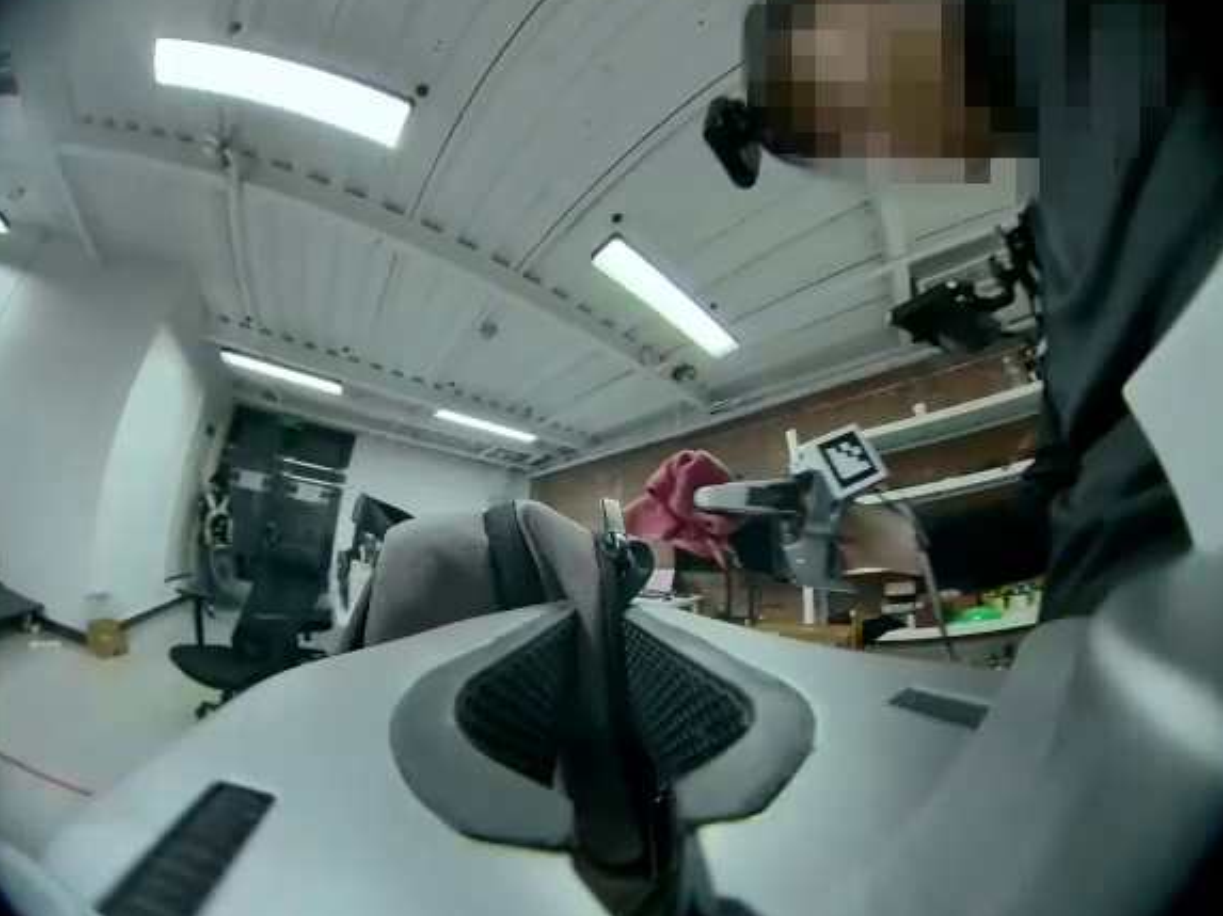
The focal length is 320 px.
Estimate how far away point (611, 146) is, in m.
1.229
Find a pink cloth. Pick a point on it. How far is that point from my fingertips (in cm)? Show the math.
Where the fingertips would meet: pixel (615, 597), depth ~ 11.0 cm
Pink cloth: pixel (664, 515), depth ~ 35.6 cm
Forward = object depth - fingertip depth = 35.6 - 11.0 = 24.6 cm
Right of the fingertips ~ 7.2 cm
Down from the fingertips ~ 2.3 cm
Straight-line distance = sqrt(forward**2 + right**2 + down**2) = sqrt(24.6**2 + 7.2**2 + 2.3**2) = 25.7 cm
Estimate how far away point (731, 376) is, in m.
3.232
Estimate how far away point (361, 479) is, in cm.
383.5
